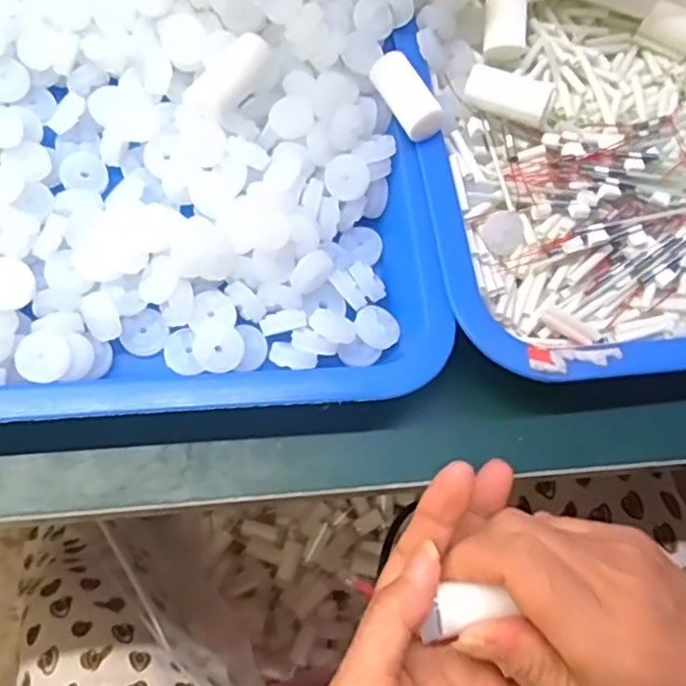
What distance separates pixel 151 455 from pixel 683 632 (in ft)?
0.696

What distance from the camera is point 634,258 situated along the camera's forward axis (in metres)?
0.326

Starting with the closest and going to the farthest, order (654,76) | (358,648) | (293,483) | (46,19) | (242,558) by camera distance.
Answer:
(358,648), (293,483), (46,19), (654,76), (242,558)

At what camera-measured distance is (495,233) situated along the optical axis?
32.0cm

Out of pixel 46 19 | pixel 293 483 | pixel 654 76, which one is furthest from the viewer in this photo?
pixel 654 76

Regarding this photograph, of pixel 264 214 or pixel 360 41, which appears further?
pixel 360 41

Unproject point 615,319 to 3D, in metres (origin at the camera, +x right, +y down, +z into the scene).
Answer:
(0.131, -0.011, 0.322)

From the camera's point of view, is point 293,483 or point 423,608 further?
point 293,483

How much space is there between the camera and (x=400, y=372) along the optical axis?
0.283 m

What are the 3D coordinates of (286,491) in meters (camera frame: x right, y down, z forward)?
(-0.024, 0.063, 0.286)

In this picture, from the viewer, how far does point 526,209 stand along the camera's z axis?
12.87 inches

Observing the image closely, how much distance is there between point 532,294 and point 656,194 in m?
0.077

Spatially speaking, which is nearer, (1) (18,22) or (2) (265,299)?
(2) (265,299)

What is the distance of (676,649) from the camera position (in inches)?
8.87

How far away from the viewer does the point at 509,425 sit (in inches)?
12.18

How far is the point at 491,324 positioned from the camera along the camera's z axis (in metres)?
0.294

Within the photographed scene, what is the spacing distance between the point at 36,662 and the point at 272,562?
0.282 meters

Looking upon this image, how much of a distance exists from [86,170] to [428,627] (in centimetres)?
25.3

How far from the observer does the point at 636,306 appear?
1.065 ft

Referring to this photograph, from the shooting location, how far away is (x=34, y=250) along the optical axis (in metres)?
0.290

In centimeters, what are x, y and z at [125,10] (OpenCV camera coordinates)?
(-10.7, -16.3, 32.9)

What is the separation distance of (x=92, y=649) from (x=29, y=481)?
0.907 feet

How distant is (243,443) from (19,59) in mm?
217
